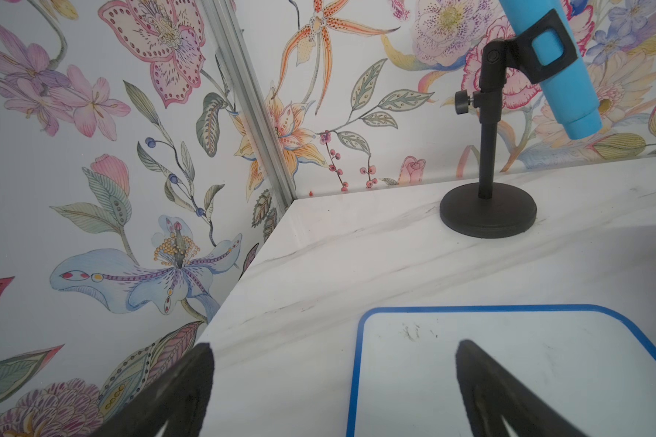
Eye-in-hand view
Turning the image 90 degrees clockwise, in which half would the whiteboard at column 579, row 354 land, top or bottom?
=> bottom
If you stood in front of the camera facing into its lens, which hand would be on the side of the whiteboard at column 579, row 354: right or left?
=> left
